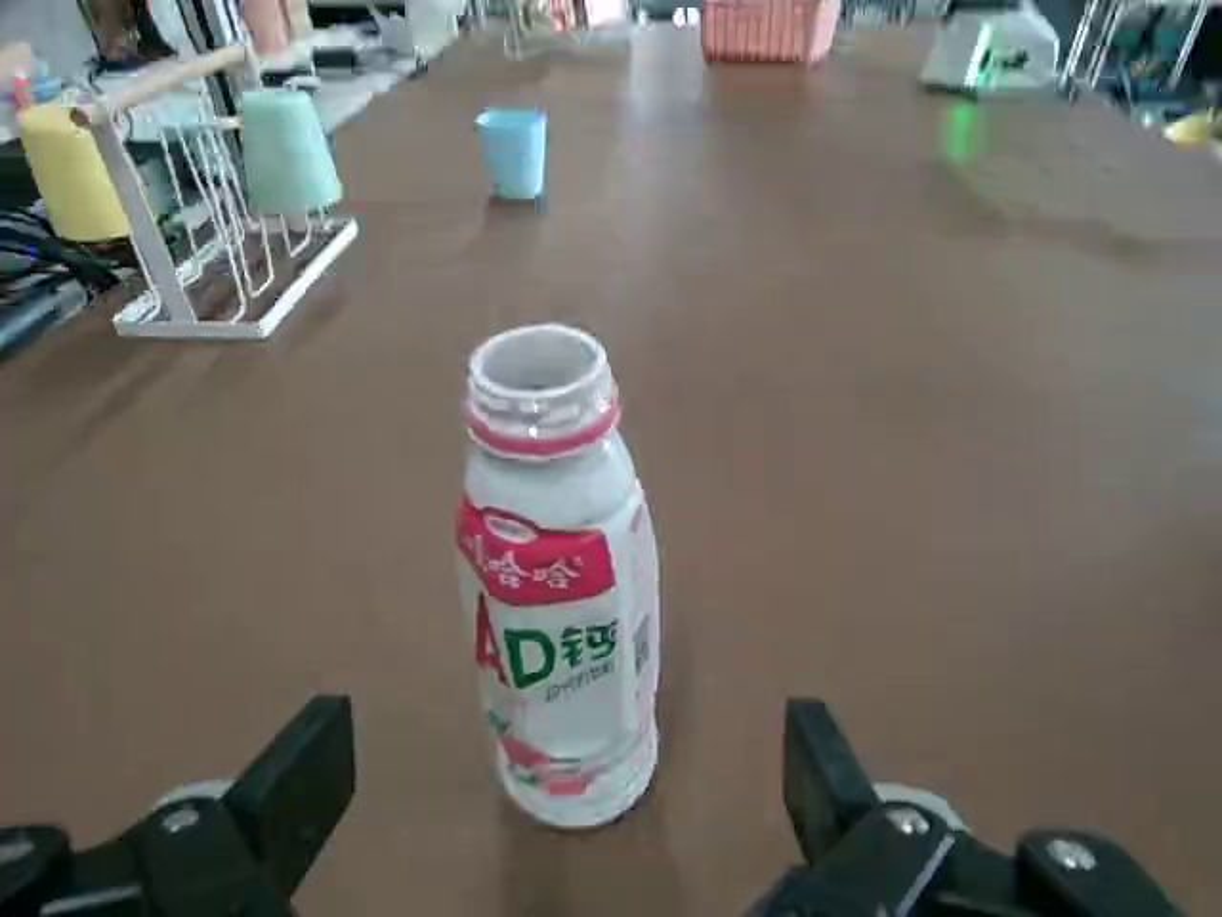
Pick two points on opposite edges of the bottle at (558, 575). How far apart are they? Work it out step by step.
Actual span ≈ 5.9 cm
Edges: (459, 580), (655, 571)
Span in the image = √((655 − 459)² + (580 − 571)²) = 196 px
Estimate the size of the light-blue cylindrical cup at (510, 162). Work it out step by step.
Actual span ≈ 10.0 cm
Edges: (510, 109), (510, 199)
Span in the image = 199 − 109 = 90 px
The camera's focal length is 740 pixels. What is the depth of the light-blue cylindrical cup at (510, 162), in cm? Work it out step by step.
Depth = focal length × actual span ÷ span in the image = 740 × 10.0 ÷ 90 = 82.2 cm
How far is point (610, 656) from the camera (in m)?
0.231
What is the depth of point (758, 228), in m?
0.762
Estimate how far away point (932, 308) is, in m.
0.616
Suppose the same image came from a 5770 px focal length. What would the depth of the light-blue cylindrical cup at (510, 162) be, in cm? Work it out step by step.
Depth = focal length × actual span ÷ span in the image = 5770 × 10.0 ÷ 90 = 641.1 cm
